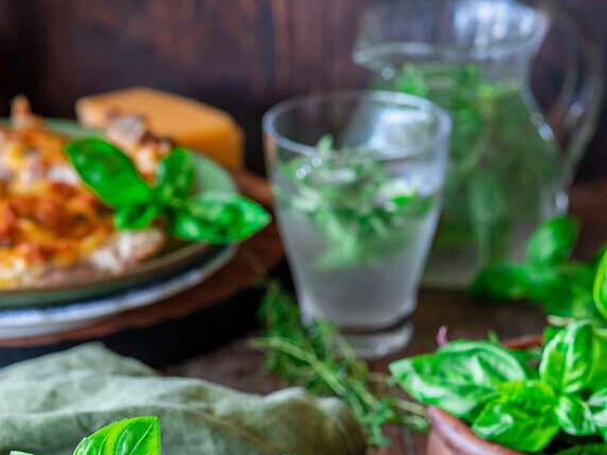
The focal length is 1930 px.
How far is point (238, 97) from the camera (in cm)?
149.8
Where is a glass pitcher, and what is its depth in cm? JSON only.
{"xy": [489, 115], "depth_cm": 118.8}
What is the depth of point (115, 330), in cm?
111.0
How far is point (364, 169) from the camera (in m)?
1.086
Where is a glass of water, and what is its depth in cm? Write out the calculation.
Position in the image: (359, 206)
Edges: (351, 90), (365, 356)
Size in pixels = √((365 - 351)² + (356 - 90)²) = 266 px
True size ≈ 15.2 cm
Depth = focal length × true size / size in pixels = 1930 × 15.2 / 266 = 110.3 cm
